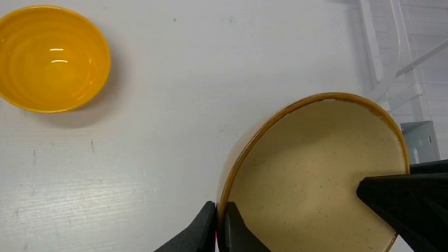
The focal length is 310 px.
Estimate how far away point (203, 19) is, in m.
0.441
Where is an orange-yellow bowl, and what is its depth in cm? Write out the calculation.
Location: (45, 57)
Edges: (46, 6), (46, 112)
Span in the image = 112 − 6 = 106 px
Real span ≈ 11.9 cm
Depth = focal length × real span ÷ span in the image = 310 × 11.9 ÷ 106 = 34.8 cm
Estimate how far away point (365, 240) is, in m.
0.183
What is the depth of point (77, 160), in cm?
37.0
